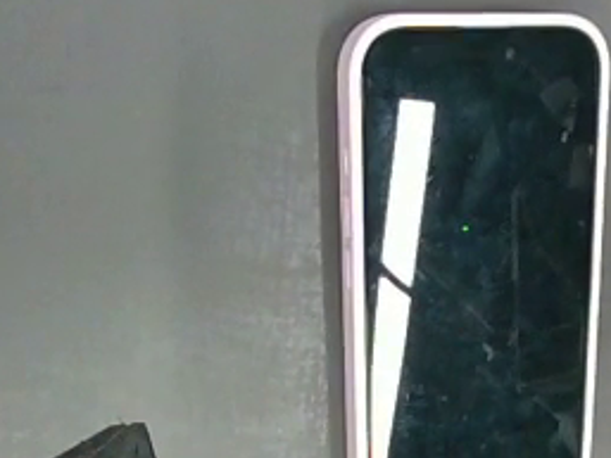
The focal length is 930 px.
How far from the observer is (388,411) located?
250 millimetres

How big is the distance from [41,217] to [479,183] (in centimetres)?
11.1

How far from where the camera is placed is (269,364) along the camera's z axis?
0.820ft

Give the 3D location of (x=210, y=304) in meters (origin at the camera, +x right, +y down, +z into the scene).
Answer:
(-0.024, 0.020, 0.243)

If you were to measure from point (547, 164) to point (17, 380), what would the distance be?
0.488ft

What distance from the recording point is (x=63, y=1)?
222 mm

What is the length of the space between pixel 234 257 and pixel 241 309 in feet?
0.05

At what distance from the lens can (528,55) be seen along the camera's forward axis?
9.66 inches

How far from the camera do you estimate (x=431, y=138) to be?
242 millimetres

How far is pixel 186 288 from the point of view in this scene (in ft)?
0.79

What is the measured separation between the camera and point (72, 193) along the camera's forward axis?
0.750 feet

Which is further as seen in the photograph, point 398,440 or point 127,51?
point 398,440

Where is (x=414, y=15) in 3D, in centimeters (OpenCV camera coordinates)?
(2.7, -5.2, 23.5)

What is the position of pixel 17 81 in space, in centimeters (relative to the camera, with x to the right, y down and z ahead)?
(-6.5, -3.3, 22.1)

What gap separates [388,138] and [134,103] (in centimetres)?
6.3

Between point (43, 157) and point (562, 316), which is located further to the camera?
point (562, 316)

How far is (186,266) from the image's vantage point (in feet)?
0.79

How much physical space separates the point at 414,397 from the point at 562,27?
0.350ft

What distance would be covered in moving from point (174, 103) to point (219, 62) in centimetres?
1.5

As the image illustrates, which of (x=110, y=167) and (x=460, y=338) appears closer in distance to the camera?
(x=110, y=167)

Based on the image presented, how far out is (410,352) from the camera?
250 mm
